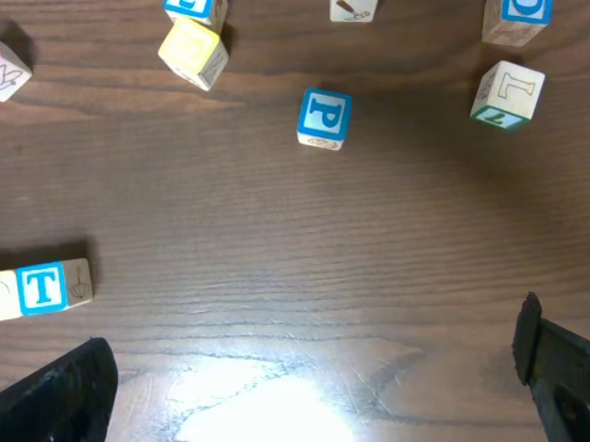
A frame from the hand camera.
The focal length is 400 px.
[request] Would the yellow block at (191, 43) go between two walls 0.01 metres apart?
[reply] no
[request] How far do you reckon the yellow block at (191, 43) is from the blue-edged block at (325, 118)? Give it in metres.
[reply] Around 0.097 metres, point to point.
